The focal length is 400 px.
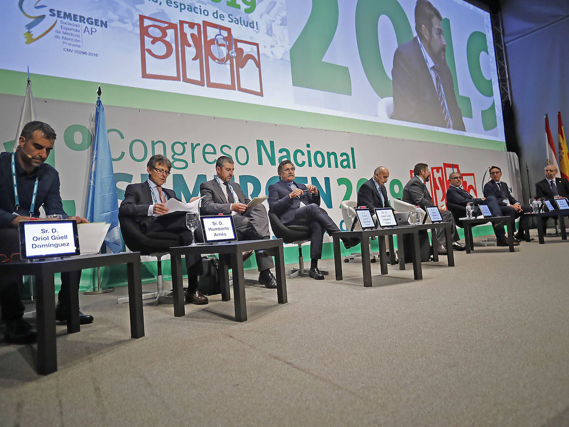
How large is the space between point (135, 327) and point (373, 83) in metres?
5.28

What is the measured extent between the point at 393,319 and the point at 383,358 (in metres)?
0.57

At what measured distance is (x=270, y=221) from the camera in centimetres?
398

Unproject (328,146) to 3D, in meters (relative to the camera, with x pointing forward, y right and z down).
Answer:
(5.31, 0.58, -0.89)

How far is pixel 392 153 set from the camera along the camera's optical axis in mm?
6062

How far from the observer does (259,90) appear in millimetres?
4786

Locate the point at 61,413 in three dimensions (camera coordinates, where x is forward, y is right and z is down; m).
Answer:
(1.03, -0.58, 0.52)

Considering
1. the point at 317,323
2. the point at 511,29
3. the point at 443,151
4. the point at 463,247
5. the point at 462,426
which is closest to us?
the point at 462,426

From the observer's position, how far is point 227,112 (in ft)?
14.7

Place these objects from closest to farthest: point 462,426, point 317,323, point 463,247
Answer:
point 462,426, point 317,323, point 463,247

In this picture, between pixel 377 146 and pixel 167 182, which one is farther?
pixel 377 146

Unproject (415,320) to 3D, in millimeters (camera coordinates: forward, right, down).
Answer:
(1791, 590, 480)

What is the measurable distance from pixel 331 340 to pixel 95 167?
277 cm

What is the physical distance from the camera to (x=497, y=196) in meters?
5.71

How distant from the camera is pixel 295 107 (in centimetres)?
508

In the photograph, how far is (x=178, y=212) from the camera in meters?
2.68

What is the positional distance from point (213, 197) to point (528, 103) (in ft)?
27.2

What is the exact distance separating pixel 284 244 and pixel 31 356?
10.8 feet

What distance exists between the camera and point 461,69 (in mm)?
7409

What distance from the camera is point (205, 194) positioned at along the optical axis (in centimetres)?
326

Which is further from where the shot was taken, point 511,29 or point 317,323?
point 511,29

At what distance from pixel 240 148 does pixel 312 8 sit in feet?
7.84

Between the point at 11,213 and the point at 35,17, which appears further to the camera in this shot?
the point at 35,17
